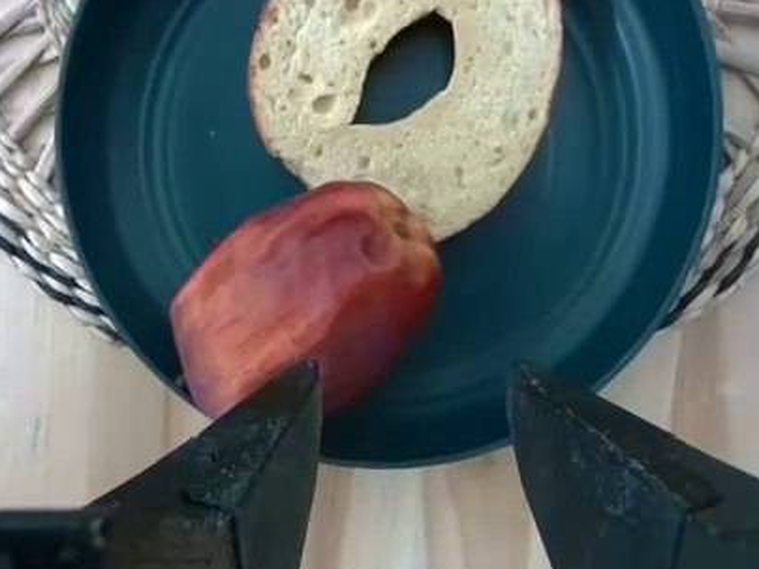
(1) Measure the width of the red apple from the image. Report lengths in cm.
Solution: 7.5 cm
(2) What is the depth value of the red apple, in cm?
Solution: 15.2 cm
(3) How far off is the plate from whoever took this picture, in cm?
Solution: 18.9 cm
